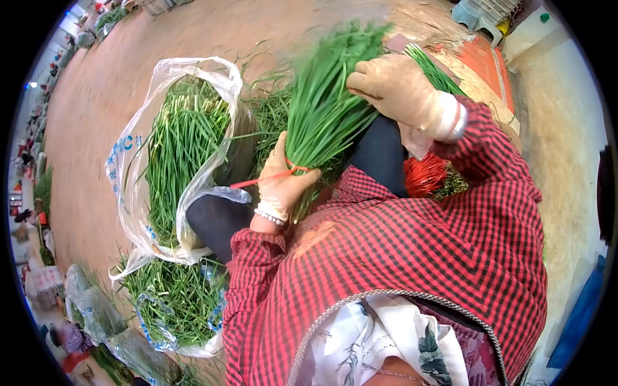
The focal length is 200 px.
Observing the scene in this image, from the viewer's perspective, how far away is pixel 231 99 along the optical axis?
387 millimetres

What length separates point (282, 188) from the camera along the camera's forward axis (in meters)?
0.341

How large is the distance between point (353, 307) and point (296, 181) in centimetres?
23.1

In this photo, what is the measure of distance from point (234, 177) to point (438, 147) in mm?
543

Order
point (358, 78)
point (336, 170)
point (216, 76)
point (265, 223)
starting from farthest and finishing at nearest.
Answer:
point (336, 170)
point (216, 76)
point (265, 223)
point (358, 78)

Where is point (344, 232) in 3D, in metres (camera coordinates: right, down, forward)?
(0.044, 0.050, 0.259)

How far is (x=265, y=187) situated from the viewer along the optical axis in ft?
1.174

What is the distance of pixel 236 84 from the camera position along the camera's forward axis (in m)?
0.374

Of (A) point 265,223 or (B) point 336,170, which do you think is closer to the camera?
(A) point 265,223

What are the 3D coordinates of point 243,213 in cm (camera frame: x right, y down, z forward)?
(-17.4, 4.4, 48.1)

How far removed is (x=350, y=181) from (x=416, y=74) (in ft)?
0.934

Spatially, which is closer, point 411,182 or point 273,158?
point 273,158

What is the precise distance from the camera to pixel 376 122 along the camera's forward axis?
37.0 centimetres

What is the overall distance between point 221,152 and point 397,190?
409 mm

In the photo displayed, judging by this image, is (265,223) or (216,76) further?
(216,76)

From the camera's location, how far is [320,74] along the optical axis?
0.970ft

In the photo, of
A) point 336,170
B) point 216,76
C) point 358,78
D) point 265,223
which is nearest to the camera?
point 358,78

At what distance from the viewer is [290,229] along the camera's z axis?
422 mm

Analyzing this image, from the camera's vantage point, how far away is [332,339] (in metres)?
0.157

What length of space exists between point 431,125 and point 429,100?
30 millimetres

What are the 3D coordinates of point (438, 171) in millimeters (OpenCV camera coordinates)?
(559, -107, 735)

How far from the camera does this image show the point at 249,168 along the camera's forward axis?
693mm

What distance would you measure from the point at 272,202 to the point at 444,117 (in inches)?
11.58
